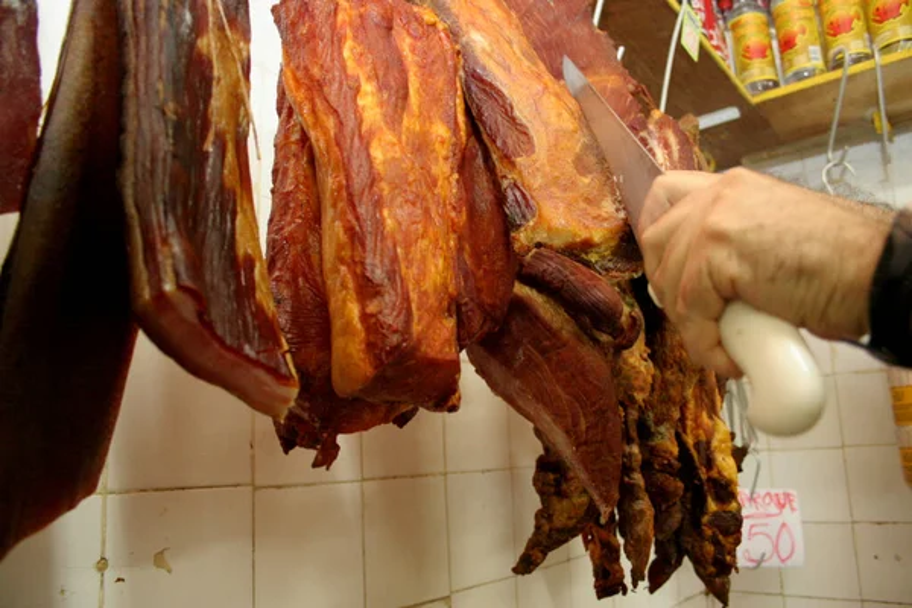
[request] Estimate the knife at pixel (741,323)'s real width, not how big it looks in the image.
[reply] roughly 4.5 centimetres
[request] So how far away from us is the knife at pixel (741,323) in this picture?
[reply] roughly 63.5 centimetres
